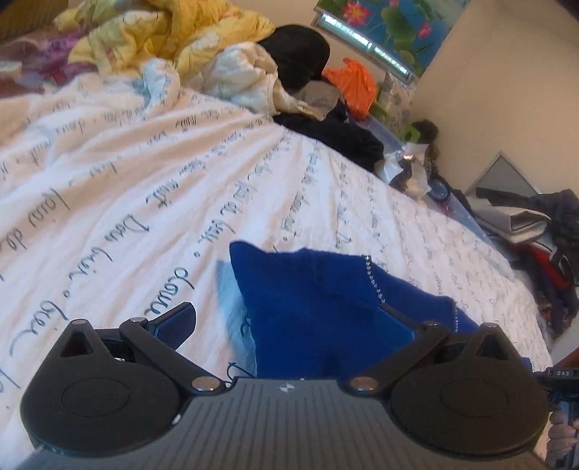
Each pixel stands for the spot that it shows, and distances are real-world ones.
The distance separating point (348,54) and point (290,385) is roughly 2.310m.
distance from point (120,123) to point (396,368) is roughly 0.368m
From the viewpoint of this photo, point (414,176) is 0.695m away.
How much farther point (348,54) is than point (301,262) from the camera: 1.473m.
